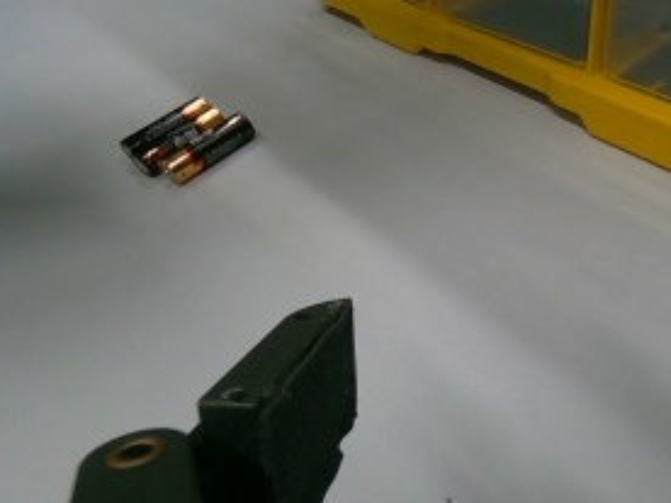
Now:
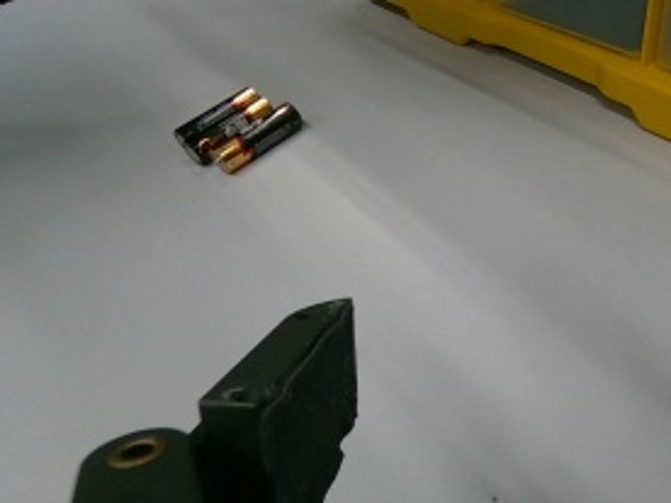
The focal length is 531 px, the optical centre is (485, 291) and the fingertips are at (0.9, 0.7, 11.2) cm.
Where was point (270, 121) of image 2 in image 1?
[221, 131]
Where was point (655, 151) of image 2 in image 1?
[603, 159]
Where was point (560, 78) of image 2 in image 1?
[512, 88]
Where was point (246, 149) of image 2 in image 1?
[197, 159]
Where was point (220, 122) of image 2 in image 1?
[169, 132]
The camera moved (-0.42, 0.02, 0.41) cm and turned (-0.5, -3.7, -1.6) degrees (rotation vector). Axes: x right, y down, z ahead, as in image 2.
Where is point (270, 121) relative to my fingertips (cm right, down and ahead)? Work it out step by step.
In image 1: (221, 131)
Lens distortion: small
Corrected for the turn = (221, 131) rotated by (0.5, 3.7, 1.6) degrees = (266, 124)
Shift in x = 266 - 270 = -4 px, too small to triangulate
Depth ≈ 27.6 cm
Right of the camera = (x - centre x) · depth / focal length = (270 - 485) · 27.6 / 531 = -11.2 cm
Down from the camera = (y - centre y) · depth / focal length = (121 - 291) · 27.6 / 531 = -8.8 cm
From the fingertips = (right, down, depth) - fingertips = (-11.2, -8.8, 27.6) - (0.9, 0.7, 11.2) = (-12.1, -9.5, 16.4) cm
Is that point where the fingertips would close? no
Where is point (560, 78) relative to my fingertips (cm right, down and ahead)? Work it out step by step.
In image 1: (512, 88)
Lens distortion: small
Corrected for the turn = (512, 88) rotated by (0.5, 3.7, 1.6) degrees = (552, 83)
Shift in x = 552 - 560 = -8 px, too small to triangulate
Depth ≈ 29.7 cm
Right of the camera = (x - centre x) · depth / focal length = (560 - 485) · 29.7 / 531 = 4.2 cm
Down from the camera = (y - centre y) · depth / focal length = (78 - 291) · 29.7 / 531 = -11.9 cm
From the fingertips = (right, down, depth) - fingertips = (4.2, -11.9, 29.7) - (0.9, 0.7, 11.2) = (3.3, -12.6, 18.5) cm
Is that point where the fingertips would close? no
